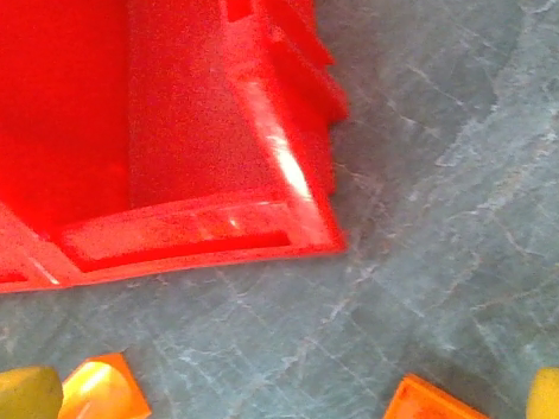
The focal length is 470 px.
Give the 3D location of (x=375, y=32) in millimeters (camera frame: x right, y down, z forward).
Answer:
(38, -69, 181)

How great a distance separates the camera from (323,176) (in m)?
0.17

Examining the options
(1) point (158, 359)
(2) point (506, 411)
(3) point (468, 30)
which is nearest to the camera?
(2) point (506, 411)

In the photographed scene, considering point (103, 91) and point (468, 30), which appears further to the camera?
point (103, 91)

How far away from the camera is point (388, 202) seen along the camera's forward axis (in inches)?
6.65

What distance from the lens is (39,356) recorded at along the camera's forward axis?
238 millimetres

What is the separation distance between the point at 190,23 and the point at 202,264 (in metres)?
0.12

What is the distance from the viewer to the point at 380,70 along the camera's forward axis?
0.18 meters

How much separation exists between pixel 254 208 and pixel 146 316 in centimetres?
10.0

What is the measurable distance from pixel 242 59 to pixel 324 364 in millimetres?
114

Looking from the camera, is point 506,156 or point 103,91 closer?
point 506,156

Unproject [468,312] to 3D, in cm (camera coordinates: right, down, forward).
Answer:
(6.3, 3.4, 15.2)

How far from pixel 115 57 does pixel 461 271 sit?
0.18 m

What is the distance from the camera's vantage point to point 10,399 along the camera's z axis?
78 millimetres

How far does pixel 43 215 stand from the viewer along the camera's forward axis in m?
0.18

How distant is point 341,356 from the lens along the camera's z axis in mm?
169

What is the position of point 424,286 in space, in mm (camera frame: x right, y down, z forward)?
(50, 27, 159)

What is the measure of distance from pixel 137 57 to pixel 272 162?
14.1 centimetres

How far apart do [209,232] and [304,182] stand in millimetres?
42

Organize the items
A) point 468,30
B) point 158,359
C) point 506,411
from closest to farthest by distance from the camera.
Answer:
point 506,411 → point 468,30 → point 158,359

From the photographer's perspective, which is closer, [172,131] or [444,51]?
[444,51]

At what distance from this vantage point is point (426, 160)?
6.49 inches

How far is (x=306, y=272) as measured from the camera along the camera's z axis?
17.9 centimetres
